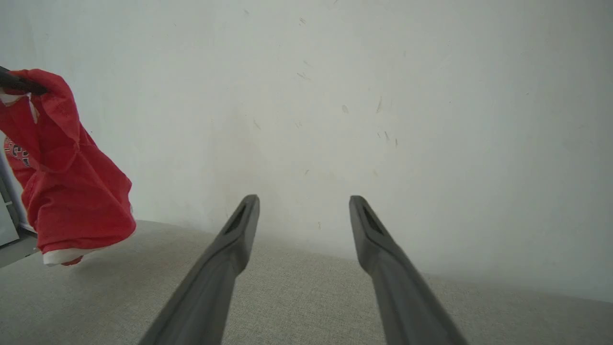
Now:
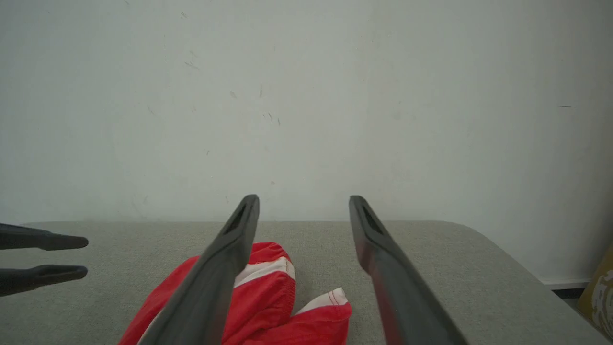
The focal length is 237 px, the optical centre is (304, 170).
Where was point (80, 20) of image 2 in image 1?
[199, 31]
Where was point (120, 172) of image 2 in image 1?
[218, 182]
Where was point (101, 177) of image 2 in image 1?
[200, 184]
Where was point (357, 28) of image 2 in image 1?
[529, 25]
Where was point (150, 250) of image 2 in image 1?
[240, 284]
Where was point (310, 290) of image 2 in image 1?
out of view
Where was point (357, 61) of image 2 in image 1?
[522, 69]
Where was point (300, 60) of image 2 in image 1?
[437, 68]
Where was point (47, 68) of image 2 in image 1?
[167, 77]
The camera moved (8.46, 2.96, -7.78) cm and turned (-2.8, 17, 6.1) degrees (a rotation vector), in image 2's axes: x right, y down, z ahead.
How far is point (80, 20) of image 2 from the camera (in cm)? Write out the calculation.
Match in image 1: (199, 31)
Lens distortion: too large to triangulate
Depth by eye ~ 46.0 cm
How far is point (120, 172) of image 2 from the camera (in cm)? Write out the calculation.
Match in image 1: (218, 182)
Lens distortion: small
Corrected for the turn = (218, 182) rotated by (2.8, -17, -6.1) degrees = (128, 186)
Parallax in y = 186 - 172 = 14 px
Pixels from centre = 186 - 170 = 16 px
Depth = (focal length * move down - pixels from centre * move ahead) / parallax = (237 * 2.96 - 16 * (-7.78)) / 14 = (701.52 - (-124.48)) / 14 = 826 / 14 = 59.0 cm
